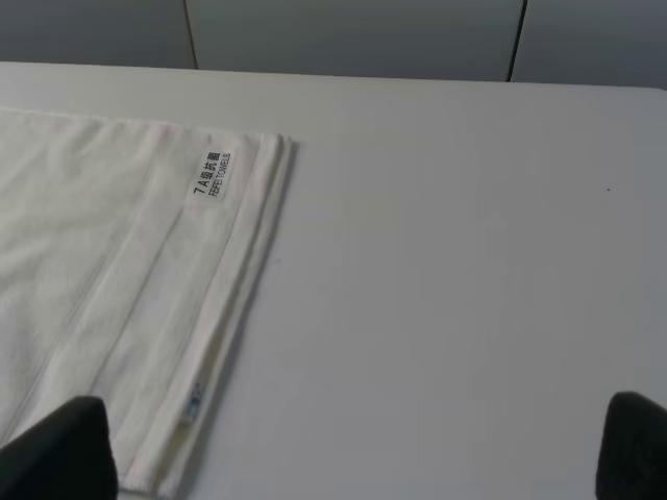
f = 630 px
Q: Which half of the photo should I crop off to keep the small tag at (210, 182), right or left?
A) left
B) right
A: B)
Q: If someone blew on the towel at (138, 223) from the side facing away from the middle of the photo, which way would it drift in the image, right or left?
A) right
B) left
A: A)
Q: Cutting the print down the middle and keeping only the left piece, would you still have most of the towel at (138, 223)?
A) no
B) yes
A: B)
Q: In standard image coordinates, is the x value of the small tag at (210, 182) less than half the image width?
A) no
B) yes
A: B)
